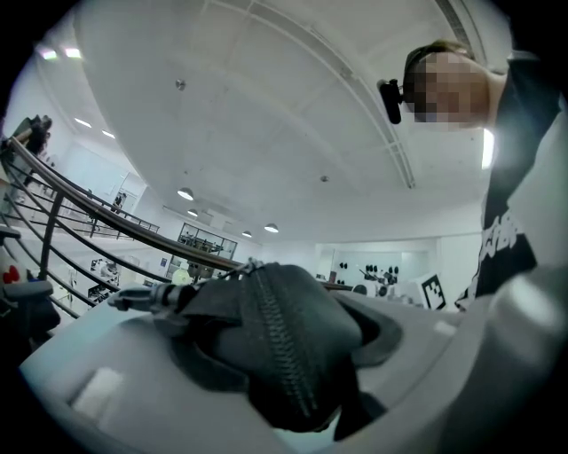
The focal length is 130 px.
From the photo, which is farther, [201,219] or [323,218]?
[201,219]

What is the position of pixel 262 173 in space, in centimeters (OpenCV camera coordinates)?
(-83.2, -165.0, 396.5)

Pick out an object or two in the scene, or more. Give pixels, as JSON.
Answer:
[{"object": "small metal clasp", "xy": [146, 300]}, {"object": "glasses case", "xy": [275, 347]}]

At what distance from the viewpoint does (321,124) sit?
7.213 feet

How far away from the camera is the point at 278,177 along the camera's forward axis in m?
4.02

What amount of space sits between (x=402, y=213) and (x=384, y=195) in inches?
29.14

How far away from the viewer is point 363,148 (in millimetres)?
2415

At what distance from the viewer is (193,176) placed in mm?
4345

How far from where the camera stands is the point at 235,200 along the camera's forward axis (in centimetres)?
574.7

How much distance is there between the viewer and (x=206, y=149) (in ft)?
10.37

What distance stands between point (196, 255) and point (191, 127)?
3.72m

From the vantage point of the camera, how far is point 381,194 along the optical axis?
3314mm

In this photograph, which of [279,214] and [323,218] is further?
[279,214]

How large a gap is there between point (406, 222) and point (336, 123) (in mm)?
2722

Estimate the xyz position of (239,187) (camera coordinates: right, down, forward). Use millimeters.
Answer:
(-1894, -1473, 4810)

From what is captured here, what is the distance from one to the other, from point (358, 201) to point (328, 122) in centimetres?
252.0

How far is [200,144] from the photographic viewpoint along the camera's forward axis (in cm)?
299.6

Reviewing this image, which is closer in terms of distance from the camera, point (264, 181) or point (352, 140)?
point (352, 140)
